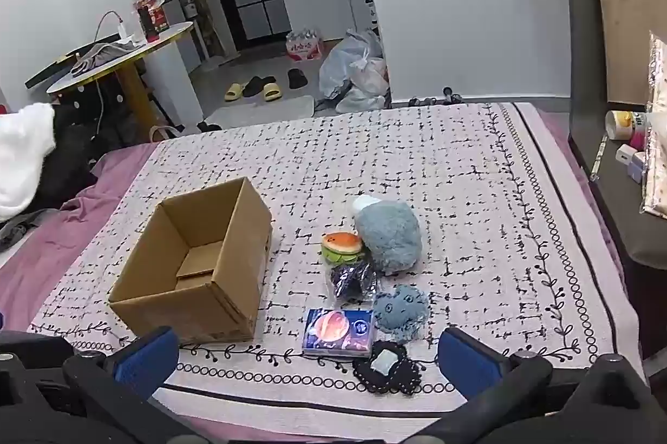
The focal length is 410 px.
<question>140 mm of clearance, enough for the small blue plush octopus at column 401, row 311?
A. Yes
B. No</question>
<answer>A.</answer>
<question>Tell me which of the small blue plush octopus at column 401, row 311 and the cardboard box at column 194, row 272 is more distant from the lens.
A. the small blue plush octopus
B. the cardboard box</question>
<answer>B.</answer>
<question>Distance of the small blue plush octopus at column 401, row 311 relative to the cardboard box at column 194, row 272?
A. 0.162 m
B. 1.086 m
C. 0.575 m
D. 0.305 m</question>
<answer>D.</answer>
